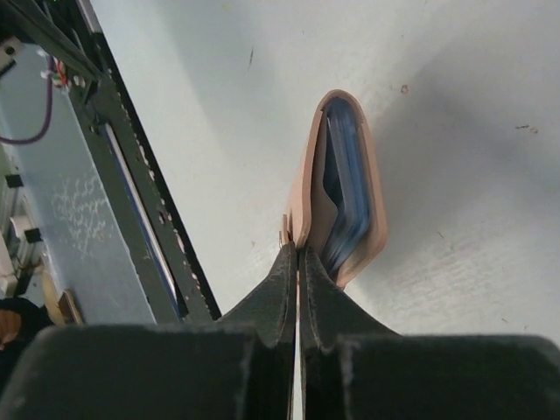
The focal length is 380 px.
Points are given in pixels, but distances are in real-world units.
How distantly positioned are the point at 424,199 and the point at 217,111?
176 mm

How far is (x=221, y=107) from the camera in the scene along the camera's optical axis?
11.29 inches

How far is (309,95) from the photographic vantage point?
0.738ft

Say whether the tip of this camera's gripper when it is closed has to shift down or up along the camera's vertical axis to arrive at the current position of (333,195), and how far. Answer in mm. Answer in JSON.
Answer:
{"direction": "up", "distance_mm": 23}

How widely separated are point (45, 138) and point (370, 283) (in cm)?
60.1

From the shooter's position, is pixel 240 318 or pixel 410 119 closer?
pixel 240 318

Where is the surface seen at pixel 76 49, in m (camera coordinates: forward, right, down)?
(0.227, -0.119, -0.094)

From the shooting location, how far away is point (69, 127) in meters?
0.525

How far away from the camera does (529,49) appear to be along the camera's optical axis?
14.1 cm

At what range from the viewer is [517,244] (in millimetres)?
158

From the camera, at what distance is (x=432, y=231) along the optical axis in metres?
0.186

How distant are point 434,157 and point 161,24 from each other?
0.862 ft

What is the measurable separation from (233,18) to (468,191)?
193 millimetres

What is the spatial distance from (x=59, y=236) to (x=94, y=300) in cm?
14.7

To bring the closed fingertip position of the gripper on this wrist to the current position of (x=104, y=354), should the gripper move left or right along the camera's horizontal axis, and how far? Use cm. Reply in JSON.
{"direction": "left", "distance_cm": 2.2}

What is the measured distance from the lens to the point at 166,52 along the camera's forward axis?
32.6cm

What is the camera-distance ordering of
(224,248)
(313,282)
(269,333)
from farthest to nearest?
(224,248) → (313,282) → (269,333)

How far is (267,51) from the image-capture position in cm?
24.3

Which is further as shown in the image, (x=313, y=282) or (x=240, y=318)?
(x=313, y=282)

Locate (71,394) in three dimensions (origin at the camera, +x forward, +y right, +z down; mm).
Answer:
(31, -16, 15)

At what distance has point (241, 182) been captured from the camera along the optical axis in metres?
0.288

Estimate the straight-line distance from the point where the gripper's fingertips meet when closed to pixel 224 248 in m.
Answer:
0.182

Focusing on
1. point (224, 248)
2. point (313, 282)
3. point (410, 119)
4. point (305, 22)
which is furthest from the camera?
point (224, 248)

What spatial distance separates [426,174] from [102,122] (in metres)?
0.390

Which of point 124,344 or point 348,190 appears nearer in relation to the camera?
point 124,344

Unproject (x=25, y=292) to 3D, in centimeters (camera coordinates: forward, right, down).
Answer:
(95.3, -62.0, 20.2)

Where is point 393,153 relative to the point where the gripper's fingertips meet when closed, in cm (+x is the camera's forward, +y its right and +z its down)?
(4.4, 5.2, -4.6)
